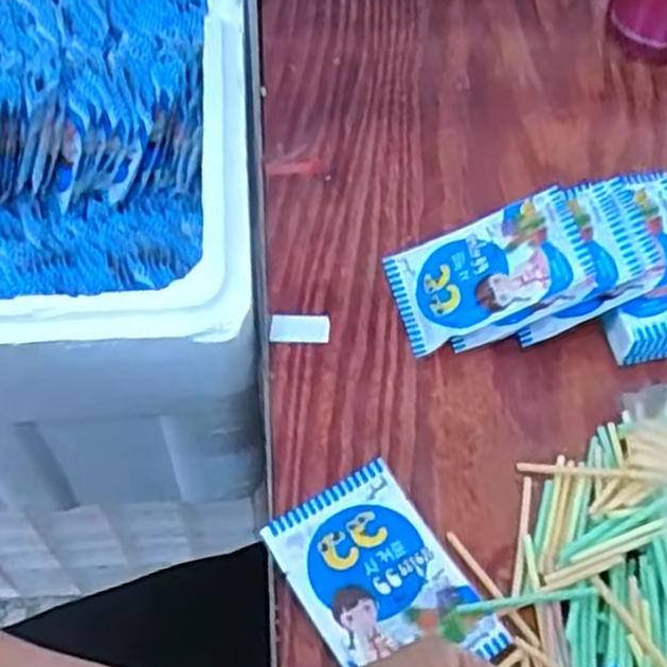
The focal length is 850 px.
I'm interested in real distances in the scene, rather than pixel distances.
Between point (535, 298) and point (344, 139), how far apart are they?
175 mm

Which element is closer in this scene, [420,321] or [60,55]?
[420,321]

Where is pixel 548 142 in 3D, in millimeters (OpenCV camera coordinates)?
(139, -124, 556)

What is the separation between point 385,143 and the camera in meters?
0.551

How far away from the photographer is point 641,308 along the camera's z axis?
453 mm

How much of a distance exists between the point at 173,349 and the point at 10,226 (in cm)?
26.0

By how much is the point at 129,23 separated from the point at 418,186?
0.258m

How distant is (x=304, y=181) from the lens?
534 mm

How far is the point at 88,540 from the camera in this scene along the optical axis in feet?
2.741

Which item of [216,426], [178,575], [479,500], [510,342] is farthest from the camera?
[178,575]

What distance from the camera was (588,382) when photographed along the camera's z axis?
455 millimetres

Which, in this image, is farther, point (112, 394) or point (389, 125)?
point (389, 125)

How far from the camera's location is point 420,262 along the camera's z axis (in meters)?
0.488

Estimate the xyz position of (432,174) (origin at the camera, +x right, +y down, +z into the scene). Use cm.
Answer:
(6.2, -10.1, 54.1)

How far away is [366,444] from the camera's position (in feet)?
1.426

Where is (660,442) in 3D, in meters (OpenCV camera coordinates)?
(0.158, 0.053, 0.414)

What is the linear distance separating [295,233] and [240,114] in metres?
0.092

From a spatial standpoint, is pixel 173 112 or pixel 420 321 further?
pixel 173 112

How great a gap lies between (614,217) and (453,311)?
0.321ft

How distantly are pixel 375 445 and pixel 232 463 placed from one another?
0.535ft

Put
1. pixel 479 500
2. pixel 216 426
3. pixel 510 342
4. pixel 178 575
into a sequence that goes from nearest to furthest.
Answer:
1. pixel 479 500
2. pixel 510 342
3. pixel 216 426
4. pixel 178 575

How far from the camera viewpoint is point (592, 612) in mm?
379

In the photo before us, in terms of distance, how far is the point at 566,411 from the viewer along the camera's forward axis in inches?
17.48
